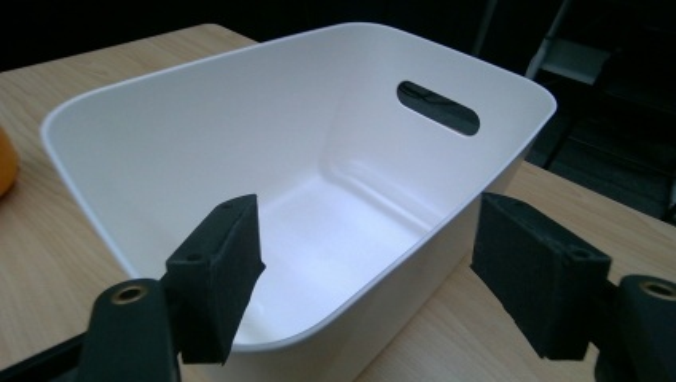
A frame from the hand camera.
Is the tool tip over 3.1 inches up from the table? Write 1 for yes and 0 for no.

1

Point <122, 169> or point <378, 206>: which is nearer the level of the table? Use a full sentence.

The one that's lower is point <378, 206>.

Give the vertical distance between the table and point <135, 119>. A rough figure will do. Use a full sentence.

Point <135, 119> is 5 inches above the table.

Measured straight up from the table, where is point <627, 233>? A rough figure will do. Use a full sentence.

Relative to the table, the height of point <627, 233> is 0 inches.

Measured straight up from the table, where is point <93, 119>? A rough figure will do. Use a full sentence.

Relative to the table, the height of point <93, 119> is 5 inches.

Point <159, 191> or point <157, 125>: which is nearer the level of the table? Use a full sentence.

Of point <159, 191> and point <157, 125>, point <159, 191> is lower.

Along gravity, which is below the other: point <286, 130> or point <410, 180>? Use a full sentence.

The one that's lower is point <410, 180>.

